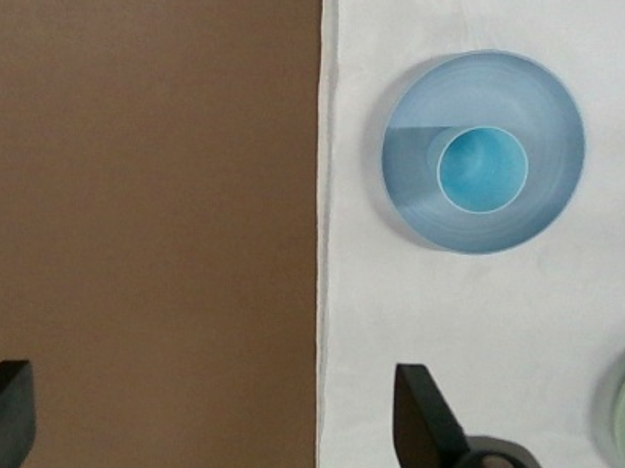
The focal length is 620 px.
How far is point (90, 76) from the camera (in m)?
0.597
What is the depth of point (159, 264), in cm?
62.7
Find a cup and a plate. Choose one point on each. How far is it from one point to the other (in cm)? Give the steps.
Cup: at (483, 171), depth ≈ 60.3 cm
Plate: at (540, 122), depth ≈ 59.8 cm
Difference across the image ≈ 7.3 cm
Depth difference = 60.3 - 59.8 = 0.5 cm
Distance = √(difference across the image² + depth difference²) = √(7.3² + 0.5²) = 7.3 cm
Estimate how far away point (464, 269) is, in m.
0.625
